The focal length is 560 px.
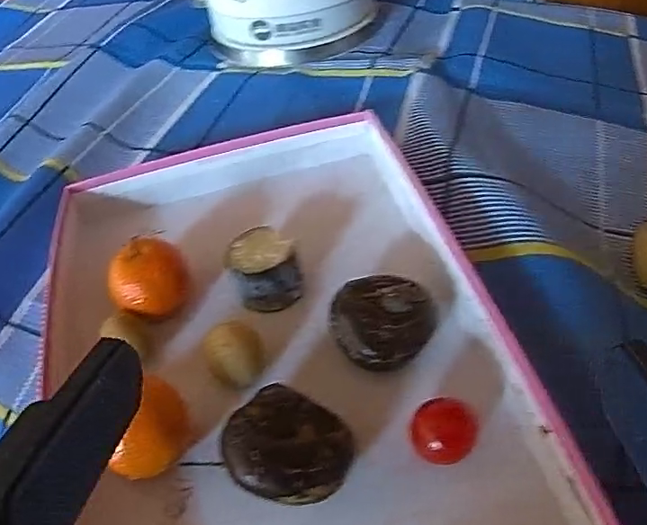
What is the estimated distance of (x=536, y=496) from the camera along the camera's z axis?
7.34 inches

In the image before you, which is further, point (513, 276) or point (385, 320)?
point (513, 276)

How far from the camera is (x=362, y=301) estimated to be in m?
0.229

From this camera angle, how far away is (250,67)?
16.82 inches

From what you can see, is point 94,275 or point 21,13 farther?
point 21,13

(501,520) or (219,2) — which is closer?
(501,520)

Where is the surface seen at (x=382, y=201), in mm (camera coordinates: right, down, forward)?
(32, -33, 300)

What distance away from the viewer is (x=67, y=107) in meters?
0.408

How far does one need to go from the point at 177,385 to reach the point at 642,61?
42.9 centimetres

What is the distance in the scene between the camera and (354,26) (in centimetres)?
42.8

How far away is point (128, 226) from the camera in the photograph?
31.2cm

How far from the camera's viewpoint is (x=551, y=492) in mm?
186

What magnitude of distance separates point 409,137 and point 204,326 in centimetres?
16.9

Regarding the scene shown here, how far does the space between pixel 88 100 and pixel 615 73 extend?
43.2 cm

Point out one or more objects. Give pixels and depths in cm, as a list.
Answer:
- red tomato [444,431]: 19.0 cm
- pink-rimmed white tray [446,237]: 24.2 cm

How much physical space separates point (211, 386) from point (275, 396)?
0.153ft

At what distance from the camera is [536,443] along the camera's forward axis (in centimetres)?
19.5

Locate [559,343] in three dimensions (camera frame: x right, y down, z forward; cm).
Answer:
(9.8, 3.7, 21.6)
